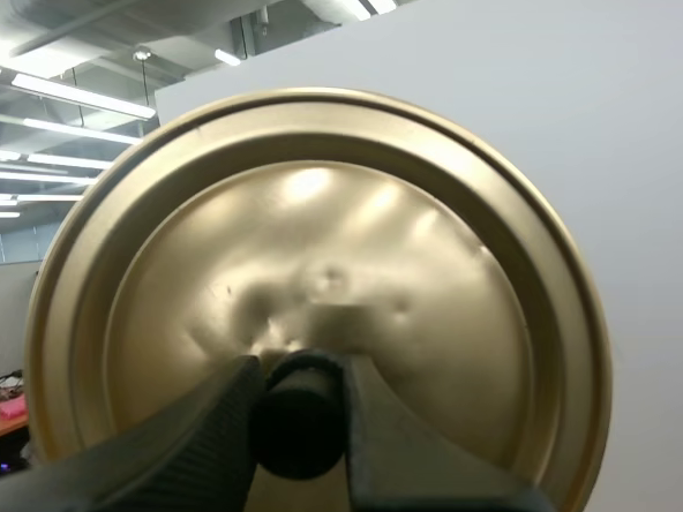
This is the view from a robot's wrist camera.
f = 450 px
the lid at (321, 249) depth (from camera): 147 millimeters
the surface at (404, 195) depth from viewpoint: 150 millimeters
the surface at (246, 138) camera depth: 149 millimeters
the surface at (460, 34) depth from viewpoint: 467 millimeters
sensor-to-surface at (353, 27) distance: 510 millimeters
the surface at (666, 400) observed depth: 436 millimeters
